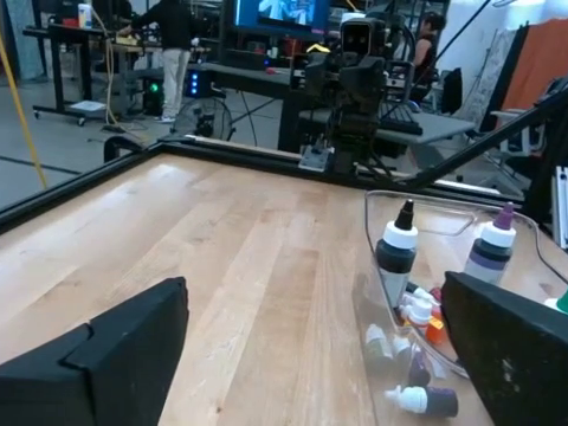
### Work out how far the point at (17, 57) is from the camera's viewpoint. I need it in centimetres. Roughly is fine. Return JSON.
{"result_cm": 493}

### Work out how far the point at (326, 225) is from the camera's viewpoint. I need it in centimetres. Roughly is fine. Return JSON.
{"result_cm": 55}

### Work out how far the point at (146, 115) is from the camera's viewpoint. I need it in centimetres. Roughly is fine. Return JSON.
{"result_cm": 469}

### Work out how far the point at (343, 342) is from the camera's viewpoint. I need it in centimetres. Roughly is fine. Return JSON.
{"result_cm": 33}

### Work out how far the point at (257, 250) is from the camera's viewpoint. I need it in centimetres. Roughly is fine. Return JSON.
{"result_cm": 46}

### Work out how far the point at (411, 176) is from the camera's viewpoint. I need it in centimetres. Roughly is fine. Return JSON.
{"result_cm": 74}

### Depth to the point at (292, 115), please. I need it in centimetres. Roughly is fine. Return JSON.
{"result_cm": 114}

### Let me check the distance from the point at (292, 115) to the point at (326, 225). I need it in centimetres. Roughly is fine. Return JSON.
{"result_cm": 66}

